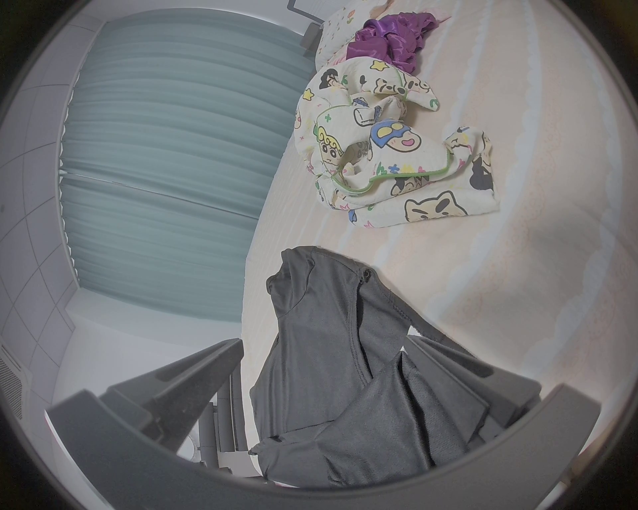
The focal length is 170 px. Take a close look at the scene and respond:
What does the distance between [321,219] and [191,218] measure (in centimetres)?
164.9

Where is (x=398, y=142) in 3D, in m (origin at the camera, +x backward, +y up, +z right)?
(-0.115, 0.090, 0.064)

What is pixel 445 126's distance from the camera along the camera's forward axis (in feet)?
0.405

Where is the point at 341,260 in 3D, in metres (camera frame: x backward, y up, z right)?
(-0.212, -0.007, 0.028)

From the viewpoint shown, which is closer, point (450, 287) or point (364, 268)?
point (450, 287)

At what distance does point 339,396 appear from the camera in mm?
168

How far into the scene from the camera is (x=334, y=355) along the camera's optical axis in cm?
19.5

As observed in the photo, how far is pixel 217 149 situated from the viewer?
1150 millimetres

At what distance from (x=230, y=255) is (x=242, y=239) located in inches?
10.09

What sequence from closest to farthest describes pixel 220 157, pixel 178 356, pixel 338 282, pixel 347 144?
pixel 347 144
pixel 338 282
pixel 220 157
pixel 178 356

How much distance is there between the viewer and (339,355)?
0.616ft

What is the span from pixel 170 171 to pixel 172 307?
178.5 centimetres

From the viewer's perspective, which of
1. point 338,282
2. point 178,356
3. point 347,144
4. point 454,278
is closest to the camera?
point 454,278

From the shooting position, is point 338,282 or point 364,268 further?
point 338,282

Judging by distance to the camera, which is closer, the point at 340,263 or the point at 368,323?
the point at 368,323

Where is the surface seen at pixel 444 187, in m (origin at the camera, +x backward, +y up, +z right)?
(-0.105, 0.050, 0.093)

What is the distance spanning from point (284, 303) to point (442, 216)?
0.317 meters

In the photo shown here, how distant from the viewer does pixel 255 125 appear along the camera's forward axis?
114.7 centimetres

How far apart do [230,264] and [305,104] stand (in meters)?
1.910

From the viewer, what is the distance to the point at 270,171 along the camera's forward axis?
1.402m

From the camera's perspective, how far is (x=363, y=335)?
0.541ft

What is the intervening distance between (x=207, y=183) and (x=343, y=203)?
61.49 inches

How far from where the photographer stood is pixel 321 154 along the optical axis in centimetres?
18.4
